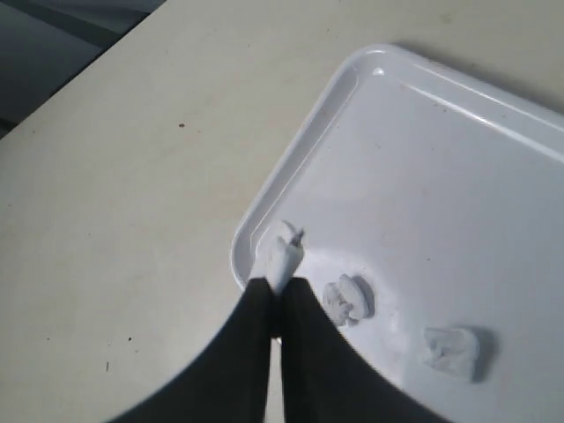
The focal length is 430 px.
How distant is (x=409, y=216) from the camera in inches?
9.89

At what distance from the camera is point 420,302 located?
0.774 ft

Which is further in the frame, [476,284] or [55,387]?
[55,387]

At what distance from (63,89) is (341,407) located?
72.3 cm

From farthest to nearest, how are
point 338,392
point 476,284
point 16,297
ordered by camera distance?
point 16,297, point 476,284, point 338,392

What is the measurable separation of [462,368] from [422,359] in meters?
0.020

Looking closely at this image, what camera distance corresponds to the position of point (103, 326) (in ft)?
1.445

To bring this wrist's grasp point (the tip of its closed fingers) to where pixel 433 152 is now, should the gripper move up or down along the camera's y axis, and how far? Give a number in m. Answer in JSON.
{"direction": "up", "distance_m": 0.055}

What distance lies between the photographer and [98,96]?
58.3 centimetres

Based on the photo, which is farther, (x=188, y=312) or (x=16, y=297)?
(x=16, y=297)

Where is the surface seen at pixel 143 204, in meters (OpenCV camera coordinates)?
(-0.141, 0.012, 0.447)

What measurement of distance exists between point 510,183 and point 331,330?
171 mm

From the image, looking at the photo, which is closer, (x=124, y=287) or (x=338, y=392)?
(x=338, y=392)

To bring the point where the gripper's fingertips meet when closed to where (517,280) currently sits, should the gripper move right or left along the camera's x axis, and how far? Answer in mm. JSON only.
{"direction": "right", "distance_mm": 113}

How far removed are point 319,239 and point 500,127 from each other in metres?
0.126

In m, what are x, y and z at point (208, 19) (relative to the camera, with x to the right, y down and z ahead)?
(-0.074, -0.179, 0.451)

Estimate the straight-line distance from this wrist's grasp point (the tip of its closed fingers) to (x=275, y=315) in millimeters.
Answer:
17

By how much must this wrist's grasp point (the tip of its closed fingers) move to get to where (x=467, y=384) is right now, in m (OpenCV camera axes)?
(0.091, 0.061, 0.092)

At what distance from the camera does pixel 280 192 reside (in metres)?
0.322

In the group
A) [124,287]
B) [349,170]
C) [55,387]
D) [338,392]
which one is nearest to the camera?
[338,392]

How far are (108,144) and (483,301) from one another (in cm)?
45.4

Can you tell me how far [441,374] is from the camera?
0.221 m

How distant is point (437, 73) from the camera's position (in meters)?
0.254

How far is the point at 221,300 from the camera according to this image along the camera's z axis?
33.9cm

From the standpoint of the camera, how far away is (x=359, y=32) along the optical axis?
0.313m

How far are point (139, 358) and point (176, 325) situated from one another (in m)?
0.056

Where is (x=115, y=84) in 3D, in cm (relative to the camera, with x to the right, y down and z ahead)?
(-21.2, -13.9, 55.9)
